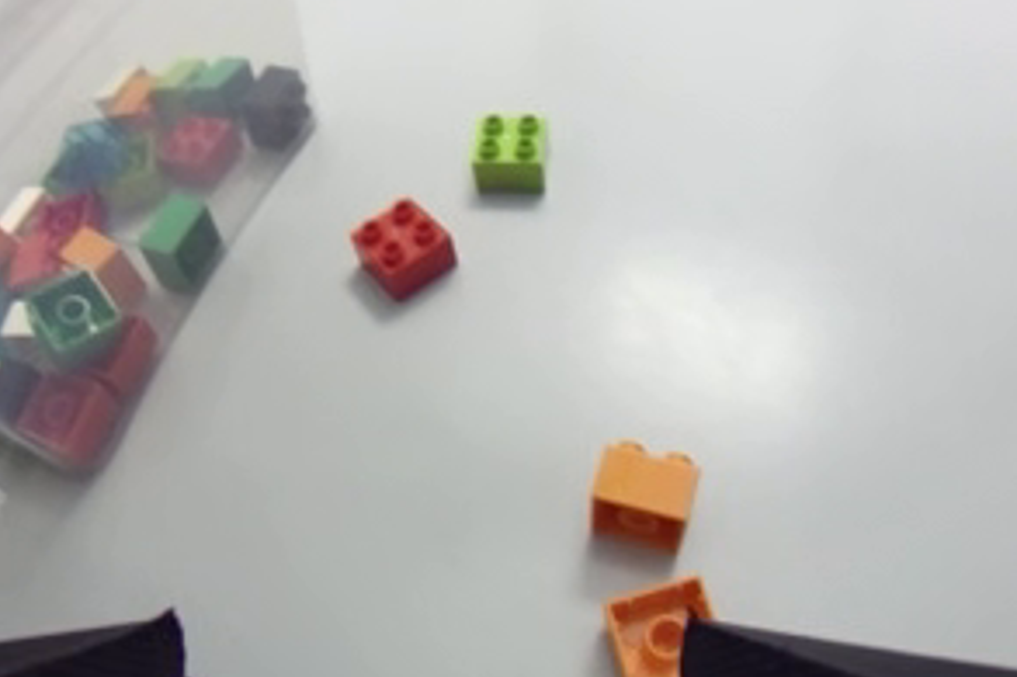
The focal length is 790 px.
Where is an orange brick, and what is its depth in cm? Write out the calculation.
Location: (643, 487)
Edges: (594, 482), (689, 505)
Span in pixels = sqrt((689 - 594)^2 + (505 - 482)^2) = 98 px
Physical span: about 3.0 cm
Depth = focal length * physical span / span in pixels = 790 * 3.0 / 98 = 24.2 cm
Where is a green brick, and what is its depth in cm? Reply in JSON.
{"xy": [178, 244], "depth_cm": 31.9}
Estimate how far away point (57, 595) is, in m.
0.292
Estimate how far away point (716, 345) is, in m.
0.289
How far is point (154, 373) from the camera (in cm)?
33.2
